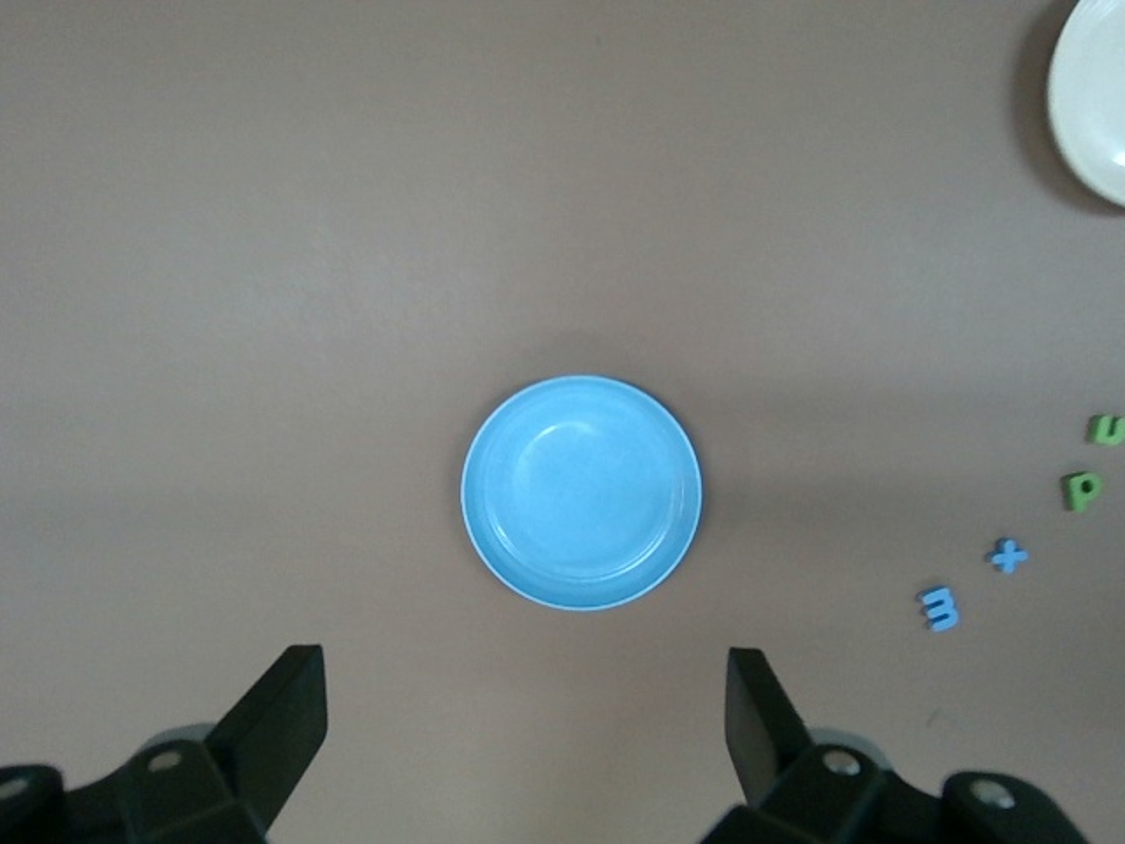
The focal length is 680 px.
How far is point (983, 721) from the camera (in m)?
0.62
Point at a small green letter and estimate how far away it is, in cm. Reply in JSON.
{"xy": [1080, 487], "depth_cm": 58.1}
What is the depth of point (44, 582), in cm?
61.1
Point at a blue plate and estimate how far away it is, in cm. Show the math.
Position in the image: (580, 484)
Edges: (463, 493), (700, 493)
Span in the image = 700 - 463 = 237 px
True span ≈ 19.9 cm
Depth = focal length · true span / span in the image = 680 · 19.9 / 237 = 57.1 cm
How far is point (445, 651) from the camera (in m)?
0.61
